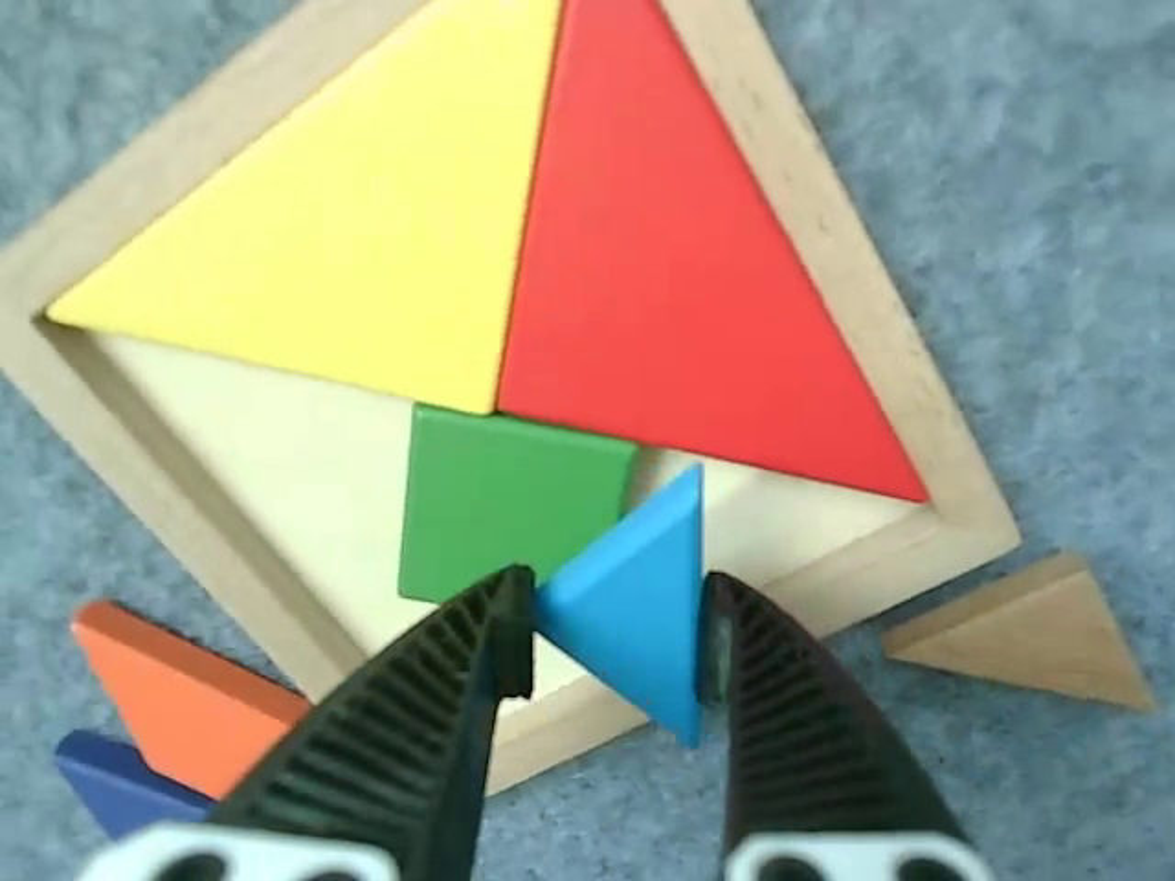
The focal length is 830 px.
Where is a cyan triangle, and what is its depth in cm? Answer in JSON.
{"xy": [634, 615], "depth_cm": 11.6}
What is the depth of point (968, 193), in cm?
11.7
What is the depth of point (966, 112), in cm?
11.3
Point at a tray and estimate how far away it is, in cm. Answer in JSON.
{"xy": [900, 368], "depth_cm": 11.9}
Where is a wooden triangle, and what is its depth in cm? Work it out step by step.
Pixel: (1029, 634)
Endpoints: (1015, 684), (1040, 561)
Span in pixels = √((1040 − 1015)² + (684 − 561)²) = 126 px
Real span ≈ 2.1 cm
Depth = focal length × real span ÷ span in pixels = 830 × 2.1 ÷ 126 = 13.8 cm
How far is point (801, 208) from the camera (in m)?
0.111
